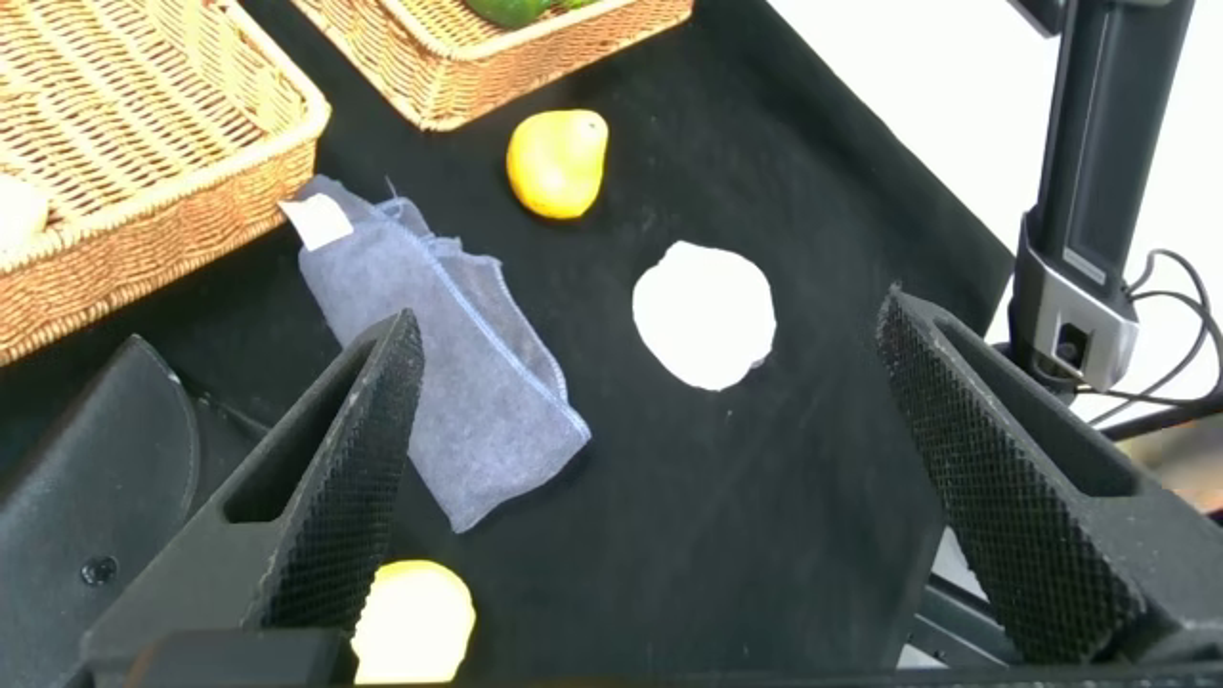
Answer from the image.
Which side of the white tag at pixel (316, 216) would you tap to send it away from the middle of the picture, right or left?

right

Would recording the width of the white tag at pixel (316, 216) in place of the width of the yellow lemon-like fruit at pixel (558, 142) overestimate or underestimate the true width of the yellow lemon-like fruit at pixel (558, 142)?

underestimate

To correct an aim that landed on the white tag at pixel (316, 216) when the yellow lemon-like fruit at pixel (558, 142) was the target, which way in the image should it move, left or right?

right

If a printed copy of the photo were rotated by 180 degrees twice, where would the woven wicker basket at pixel (163, 113) be, left or right?

left

